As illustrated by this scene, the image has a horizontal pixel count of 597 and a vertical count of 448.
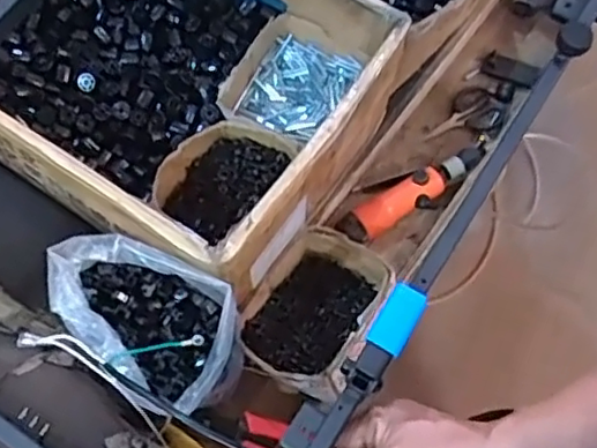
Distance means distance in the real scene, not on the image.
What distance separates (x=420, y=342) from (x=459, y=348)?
0.275ft

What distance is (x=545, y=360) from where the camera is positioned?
1.614 m

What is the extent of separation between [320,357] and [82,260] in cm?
27.2

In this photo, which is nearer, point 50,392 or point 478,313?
point 50,392

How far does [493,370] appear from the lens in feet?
5.273

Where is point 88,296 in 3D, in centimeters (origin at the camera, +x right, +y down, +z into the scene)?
(-19.6, 6.7, 67.2)

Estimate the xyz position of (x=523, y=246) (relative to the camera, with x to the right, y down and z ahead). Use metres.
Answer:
(0.463, 0.046, 1.519)

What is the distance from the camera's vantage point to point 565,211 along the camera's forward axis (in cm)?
146.3

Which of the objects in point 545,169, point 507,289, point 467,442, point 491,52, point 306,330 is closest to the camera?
point 467,442

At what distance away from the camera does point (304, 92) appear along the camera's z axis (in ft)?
2.883

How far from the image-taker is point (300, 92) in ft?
2.888

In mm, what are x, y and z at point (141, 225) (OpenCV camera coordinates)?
(-147, 2, 676)

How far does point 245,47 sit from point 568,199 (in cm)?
84.7

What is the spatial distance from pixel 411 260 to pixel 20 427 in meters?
0.473

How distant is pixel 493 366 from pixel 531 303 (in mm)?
164

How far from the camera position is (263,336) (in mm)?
796

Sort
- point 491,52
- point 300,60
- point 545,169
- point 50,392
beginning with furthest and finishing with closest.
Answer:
point 545,169 > point 491,52 > point 300,60 > point 50,392

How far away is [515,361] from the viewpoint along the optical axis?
1.607 metres

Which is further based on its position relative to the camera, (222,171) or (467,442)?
(222,171)

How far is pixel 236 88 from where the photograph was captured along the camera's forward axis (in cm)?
84.4

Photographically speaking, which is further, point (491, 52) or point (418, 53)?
point (491, 52)

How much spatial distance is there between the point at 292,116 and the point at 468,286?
0.811 meters

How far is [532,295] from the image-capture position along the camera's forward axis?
5.117 feet
